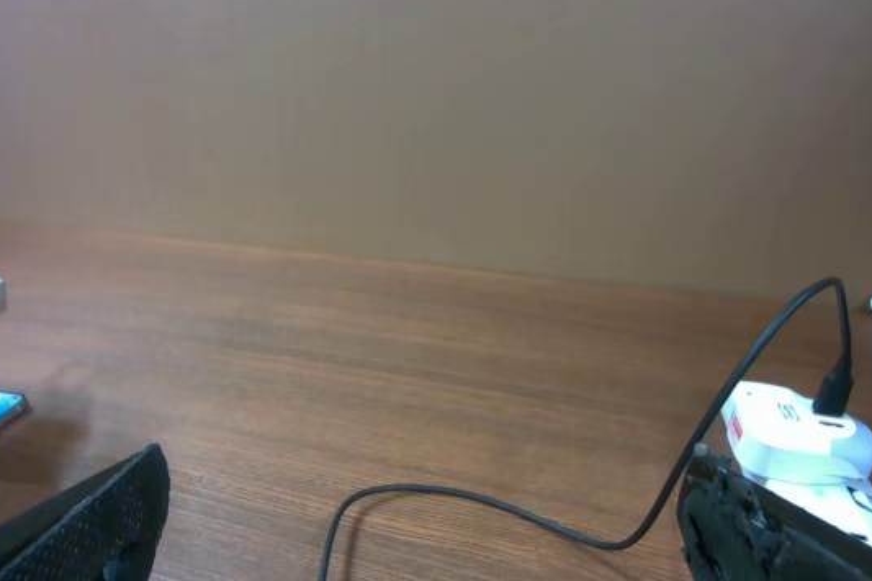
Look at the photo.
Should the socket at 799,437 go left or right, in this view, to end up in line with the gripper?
left
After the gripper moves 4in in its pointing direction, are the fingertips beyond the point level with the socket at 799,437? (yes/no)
no
